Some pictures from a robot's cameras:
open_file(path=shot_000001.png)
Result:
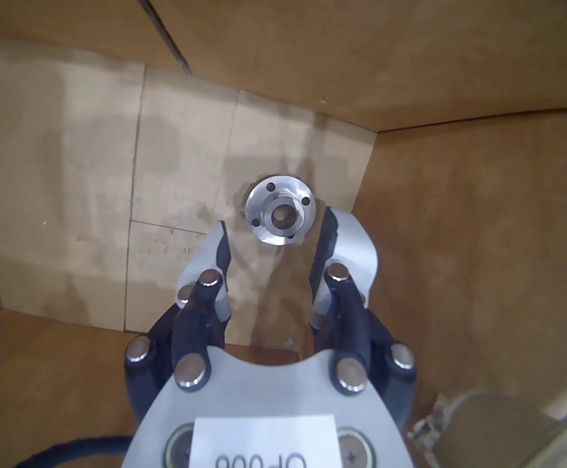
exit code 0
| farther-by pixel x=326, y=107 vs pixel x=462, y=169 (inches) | 1.6 |
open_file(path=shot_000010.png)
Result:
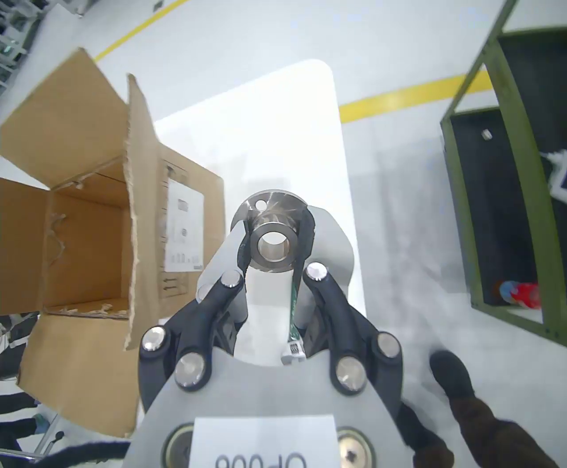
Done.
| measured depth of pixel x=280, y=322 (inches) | 14.0 |
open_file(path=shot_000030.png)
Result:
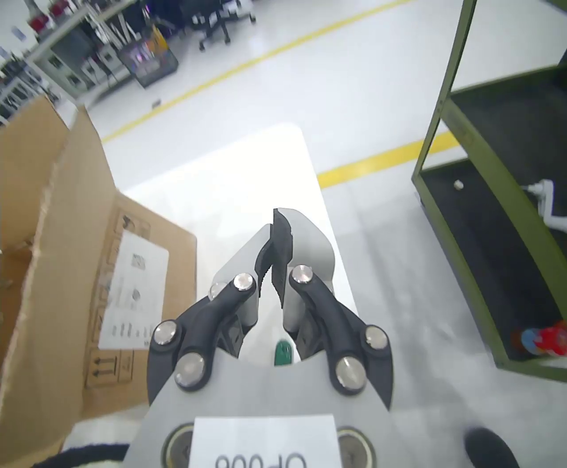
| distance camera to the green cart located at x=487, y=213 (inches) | 25.9 |
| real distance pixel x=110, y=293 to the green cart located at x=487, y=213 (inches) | 39.4 |
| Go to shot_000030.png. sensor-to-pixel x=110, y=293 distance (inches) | 8.4 |
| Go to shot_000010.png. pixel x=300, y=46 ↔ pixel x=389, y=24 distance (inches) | 18.1 |
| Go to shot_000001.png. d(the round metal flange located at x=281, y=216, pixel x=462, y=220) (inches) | 4.4 |
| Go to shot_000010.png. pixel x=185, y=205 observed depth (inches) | 12.5 |
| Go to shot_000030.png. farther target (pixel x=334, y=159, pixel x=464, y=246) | pixel x=334, y=159 |
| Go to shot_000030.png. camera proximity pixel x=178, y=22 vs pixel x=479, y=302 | pixel x=479, y=302 |
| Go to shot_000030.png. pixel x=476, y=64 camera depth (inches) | 41.1 |
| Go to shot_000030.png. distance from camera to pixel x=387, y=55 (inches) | 51.6 |
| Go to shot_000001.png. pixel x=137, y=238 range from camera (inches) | 6.6 |
